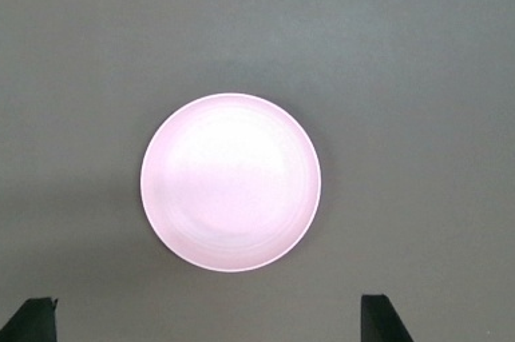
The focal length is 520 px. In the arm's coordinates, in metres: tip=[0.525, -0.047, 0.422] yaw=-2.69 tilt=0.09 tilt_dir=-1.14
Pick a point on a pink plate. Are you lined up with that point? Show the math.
Pink plate: pixel (230, 183)
Where the gripper would land: (229, 161)
Error right in the image ≈ 0.001 m
Error up in the image ≈ -0.025 m
Image right, in the arm's axes = (cos(yaw), sin(yaw)) = (cos(-2.69), sin(-2.69)) = (-0.900, -0.436)
Image up, in the arm's axes = (-sin(yaw), cos(yaw)) = (0.436, -0.900)
Move = error right × image right + error up × image up = 0.001 × (-0.900, -0.436) + (-0.025) × (0.436, -0.900) = (-0.012, 0.022) m
Target = tip + move = (0.525, -0.047) + (-0.012, 0.022) = (0.513, -0.025) m
Distance to move = √((-0.012)² + 0.022²) = 0.025 m
Lined up (within 0.02 m)? 0.025 ≥ 0.02, so no
